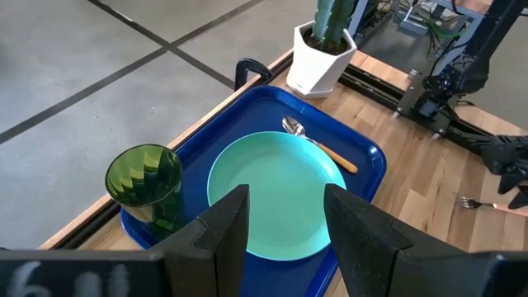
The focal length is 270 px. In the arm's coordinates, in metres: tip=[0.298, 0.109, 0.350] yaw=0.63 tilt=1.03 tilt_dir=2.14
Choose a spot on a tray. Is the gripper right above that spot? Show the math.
Tray: pixel (299, 277)
Spot straight below the gripper: below the image
Gap right in the image: about 0.084 m
Gap up in the image: about 0.058 m
Image right, in the arm's axes = (cos(yaw), sin(yaw)) = (cos(0.63), sin(0.63)) = (0.808, 0.589)
Image up, in the arm's axes = (-sin(yaw), cos(yaw)) = (-0.589, 0.808)
Move = gap right * image right + gap up * image up = 0.084 * (0.808, 0.589) + 0.058 * (-0.589, 0.808) = (0.034, 0.096) m
New position = tip + move = (0.298, 0.109) + (0.034, 0.096) = (0.332, 0.205) m
Length of the move = sqrt(0.034^2 + 0.096^2) = 0.102 m
Lined up (within 0.02 m)? 0.102 >= 0.02, so no
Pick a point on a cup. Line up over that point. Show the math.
Cup: pixel (143, 172)
Spot straight below the gripper: below the image
Gap right in the image: about -0.156 m
Gap up in the image: about 0.153 m
Image right, in the arm's axes = (cos(yaw), sin(yaw)) = (cos(0.63), sin(0.63)) = (0.808, 0.589)
Image up, in the arm's axes = (-sin(yaw), cos(yaw)) = (-0.589, 0.808)
Move = gap right * image right + gap up * image up = -0.156 * (0.808, 0.589) + 0.153 * (-0.589, 0.808) = (-0.216, 0.032) m
New position = tip + move = (0.298, 0.109) + (-0.216, 0.032) = (0.082, 0.141) m
Length of the move = sqrt((-0.216)^2 + 0.032^2) = 0.218 m
Lined up already (within 0.02 m)? 0.218 >= 0.02, so no
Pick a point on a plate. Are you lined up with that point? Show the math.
Plate: pixel (274, 161)
Spot straight below the gripper: below the image
Gap right in the image: about 0.043 m
Gap up in the image: about 0.275 m
Image right, in the arm's axes = (cos(yaw), sin(yaw)) = (cos(0.63), sin(0.63)) = (0.808, 0.589)
Image up, in the arm's axes = (-sin(yaw), cos(yaw)) = (-0.589, 0.808)
Move = gap right * image right + gap up * image up = 0.043 * (0.808, 0.589) + 0.275 * (-0.589, 0.808) = (-0.127, 0.248) m
New position = tip + move = (0.298, 0.109) + (-0.127, 0.248) = (0.171, 0.357) m
Length of the move = sqrt((-0.127)^2 + 0.248^2) = 0.279 m
Lined up (within 0.02 m)? 0.279 >= 0.02, so no
